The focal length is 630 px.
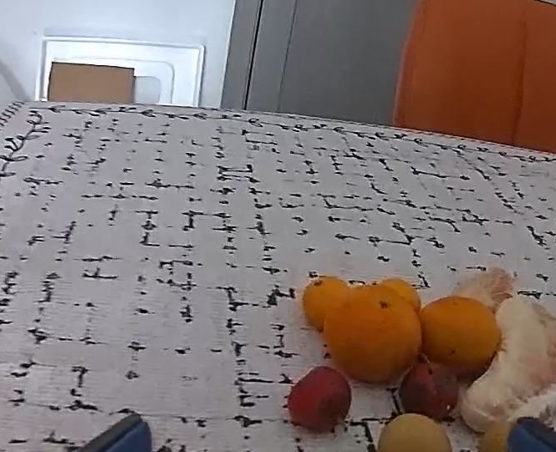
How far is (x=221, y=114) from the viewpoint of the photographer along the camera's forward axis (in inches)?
21.78

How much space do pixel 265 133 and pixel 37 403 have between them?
34.8 cm

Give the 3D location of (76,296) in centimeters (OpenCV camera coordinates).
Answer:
(-9.4, 3.1, 27.9)

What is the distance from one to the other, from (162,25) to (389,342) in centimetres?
157.5

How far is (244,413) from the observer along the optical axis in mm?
237

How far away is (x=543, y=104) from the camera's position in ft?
2.89

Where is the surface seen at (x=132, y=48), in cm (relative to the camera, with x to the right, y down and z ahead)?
(-40.8, -49.4, 165.5)

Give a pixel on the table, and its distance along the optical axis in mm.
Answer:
[138,256], 317 mm

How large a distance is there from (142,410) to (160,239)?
5.00 inches

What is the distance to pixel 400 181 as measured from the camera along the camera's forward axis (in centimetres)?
46.3

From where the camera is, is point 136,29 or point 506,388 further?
point 136,29

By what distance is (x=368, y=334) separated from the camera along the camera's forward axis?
0.25 metres

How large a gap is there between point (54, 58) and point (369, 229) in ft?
4.93

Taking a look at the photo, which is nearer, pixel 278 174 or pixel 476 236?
pixel 476 236

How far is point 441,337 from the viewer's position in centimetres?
26.4

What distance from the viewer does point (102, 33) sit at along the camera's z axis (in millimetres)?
1642

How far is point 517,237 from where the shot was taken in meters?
0.41

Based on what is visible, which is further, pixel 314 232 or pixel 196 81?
pixel 196 81
